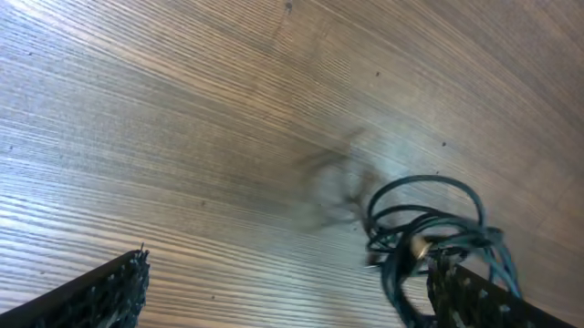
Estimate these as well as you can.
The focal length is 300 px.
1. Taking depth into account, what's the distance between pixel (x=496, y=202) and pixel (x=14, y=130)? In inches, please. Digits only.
20
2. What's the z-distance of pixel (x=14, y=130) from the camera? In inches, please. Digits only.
8
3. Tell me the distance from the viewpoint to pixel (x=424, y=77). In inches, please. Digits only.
11
